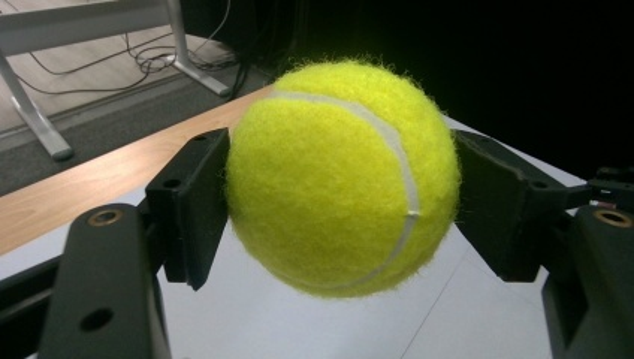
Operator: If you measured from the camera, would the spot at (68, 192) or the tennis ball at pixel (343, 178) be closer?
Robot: the tennis ball at pixel (343, 178)
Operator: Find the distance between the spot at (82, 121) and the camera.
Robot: approximately 147.7 cm
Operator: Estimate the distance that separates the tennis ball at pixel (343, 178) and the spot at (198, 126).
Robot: approximately 44.0 cm
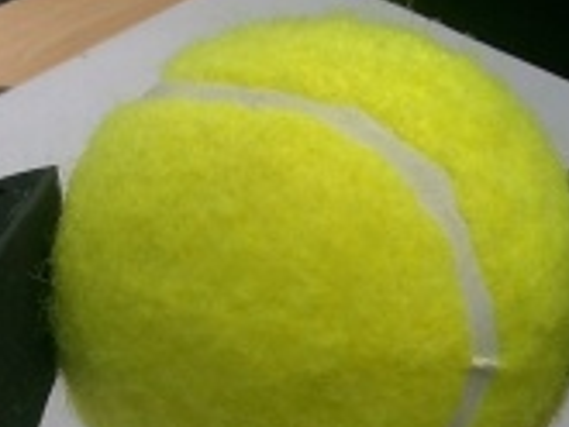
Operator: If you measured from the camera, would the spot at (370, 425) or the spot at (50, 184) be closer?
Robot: the spot at (370, 425)
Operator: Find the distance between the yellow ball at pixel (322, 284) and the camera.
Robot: approximately 7.9 cm
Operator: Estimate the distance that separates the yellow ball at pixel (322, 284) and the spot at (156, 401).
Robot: approximately 2.5 cm
